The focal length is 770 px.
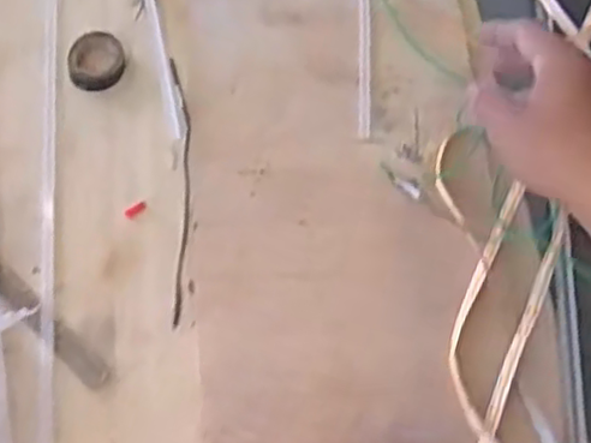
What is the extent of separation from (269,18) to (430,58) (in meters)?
0.15

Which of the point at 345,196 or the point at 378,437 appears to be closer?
the point at 378,437

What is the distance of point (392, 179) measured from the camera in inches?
26.39

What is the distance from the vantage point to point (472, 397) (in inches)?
23.73

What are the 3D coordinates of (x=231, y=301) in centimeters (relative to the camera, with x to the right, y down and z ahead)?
(-5.2, 6.4, 60.9)

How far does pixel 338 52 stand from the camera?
0.71 m

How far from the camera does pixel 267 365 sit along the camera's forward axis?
595mm

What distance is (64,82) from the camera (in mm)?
666

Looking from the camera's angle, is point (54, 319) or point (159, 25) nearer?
point (54, 319)

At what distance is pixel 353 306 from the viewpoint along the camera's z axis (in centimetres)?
62.2

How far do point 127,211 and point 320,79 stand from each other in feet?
0.69

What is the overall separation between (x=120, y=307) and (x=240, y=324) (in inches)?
3.81

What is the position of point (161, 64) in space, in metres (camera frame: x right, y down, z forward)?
(-0.119, -0.139, 0.678)

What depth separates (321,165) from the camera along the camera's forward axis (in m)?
0.67

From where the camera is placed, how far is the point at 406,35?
72.7 centimetres

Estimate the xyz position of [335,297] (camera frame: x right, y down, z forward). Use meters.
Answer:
(0.031, 0.061, 0.623)

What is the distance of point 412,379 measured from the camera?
60.5 cm

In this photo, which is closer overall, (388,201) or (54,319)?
(54,319)

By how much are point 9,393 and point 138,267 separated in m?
0.14

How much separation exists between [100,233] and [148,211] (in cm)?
4.4

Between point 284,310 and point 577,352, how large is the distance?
0.765ft
